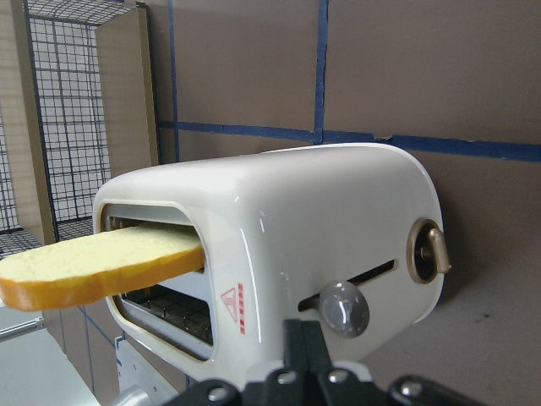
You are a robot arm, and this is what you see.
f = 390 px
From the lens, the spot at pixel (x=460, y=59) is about 24.7 centimeters away.
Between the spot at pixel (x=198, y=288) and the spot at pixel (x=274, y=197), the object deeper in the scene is the spot at pixel (x=198, y=288).
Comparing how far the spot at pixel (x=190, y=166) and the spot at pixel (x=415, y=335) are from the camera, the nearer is the spot at pixel (x=190, y=166).
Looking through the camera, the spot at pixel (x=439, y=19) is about 25.2 centimeters away.
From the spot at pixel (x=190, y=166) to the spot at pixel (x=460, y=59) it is 18.0 centimeters.
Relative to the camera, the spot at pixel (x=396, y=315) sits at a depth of 22.7 centimeters.
